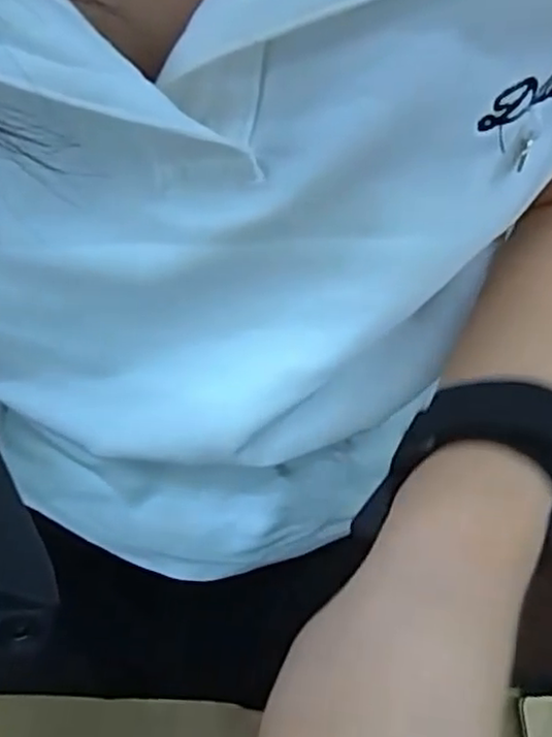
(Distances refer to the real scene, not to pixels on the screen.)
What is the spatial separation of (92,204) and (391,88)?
0.069 m

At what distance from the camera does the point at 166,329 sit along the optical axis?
204 millimetres

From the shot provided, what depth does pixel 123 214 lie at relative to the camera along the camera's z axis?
0.534 feet

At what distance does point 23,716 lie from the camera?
0.708ft

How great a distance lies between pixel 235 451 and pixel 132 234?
9.6 cm

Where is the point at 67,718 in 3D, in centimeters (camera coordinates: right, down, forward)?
(-6.9, 11.6, 22.1)

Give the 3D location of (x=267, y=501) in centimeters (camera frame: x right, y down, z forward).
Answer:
(-0.4, 5.7, 29.4)

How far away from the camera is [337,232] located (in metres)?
0.175

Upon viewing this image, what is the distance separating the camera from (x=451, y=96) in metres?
0.153

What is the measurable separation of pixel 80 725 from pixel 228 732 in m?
0.049

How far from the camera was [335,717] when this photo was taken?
13.6cm

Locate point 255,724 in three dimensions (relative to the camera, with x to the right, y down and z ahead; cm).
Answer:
(-0.8, 12.2, 23.2)

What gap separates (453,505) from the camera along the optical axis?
6.56 inches

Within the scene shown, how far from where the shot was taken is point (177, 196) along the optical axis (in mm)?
161

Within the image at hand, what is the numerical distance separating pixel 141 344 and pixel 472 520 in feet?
0.350

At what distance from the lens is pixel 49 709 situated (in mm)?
221

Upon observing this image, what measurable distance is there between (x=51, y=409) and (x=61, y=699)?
3.96 inches
